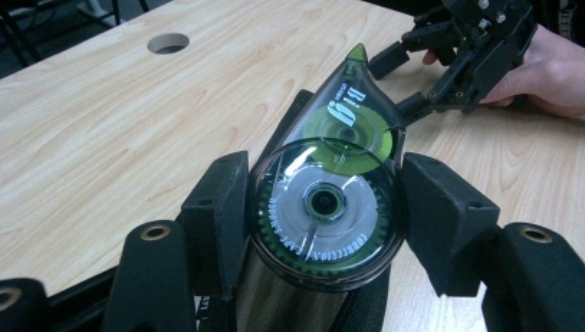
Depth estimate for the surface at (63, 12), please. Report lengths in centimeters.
169.0 cm

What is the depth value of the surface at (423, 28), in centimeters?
29.9 cm

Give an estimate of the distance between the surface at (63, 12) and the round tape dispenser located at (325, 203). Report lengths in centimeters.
219.2 cm

